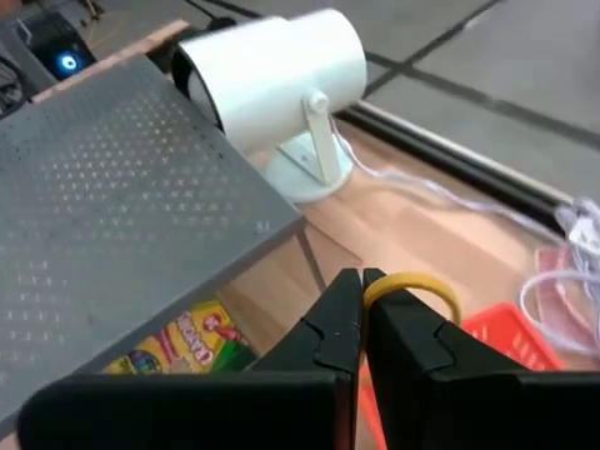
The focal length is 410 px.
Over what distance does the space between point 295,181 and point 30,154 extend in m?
0.234

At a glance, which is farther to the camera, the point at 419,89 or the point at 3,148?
the point at 419,89

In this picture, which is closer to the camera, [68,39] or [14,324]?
[14,324]

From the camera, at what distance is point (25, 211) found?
301mm

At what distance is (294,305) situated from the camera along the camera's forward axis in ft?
1.152

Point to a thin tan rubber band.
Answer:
[414,290]

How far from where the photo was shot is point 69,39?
203.8 centimetres

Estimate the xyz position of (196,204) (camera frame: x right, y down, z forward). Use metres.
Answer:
(-0.064, -0.013, 0.259)

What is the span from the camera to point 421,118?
5.914ft

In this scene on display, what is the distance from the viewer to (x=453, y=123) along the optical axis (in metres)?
1.734

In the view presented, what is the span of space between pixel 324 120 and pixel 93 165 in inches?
7.36

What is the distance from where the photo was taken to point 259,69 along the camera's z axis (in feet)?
1.037

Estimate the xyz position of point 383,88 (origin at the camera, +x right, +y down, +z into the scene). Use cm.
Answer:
(42.3, -69.1, 201.6)

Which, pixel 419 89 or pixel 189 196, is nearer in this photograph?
pixel 189 196

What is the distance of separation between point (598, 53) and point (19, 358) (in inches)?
94.09

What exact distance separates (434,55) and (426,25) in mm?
337

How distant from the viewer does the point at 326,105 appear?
33.9cm

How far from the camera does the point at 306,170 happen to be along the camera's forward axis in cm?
43.7
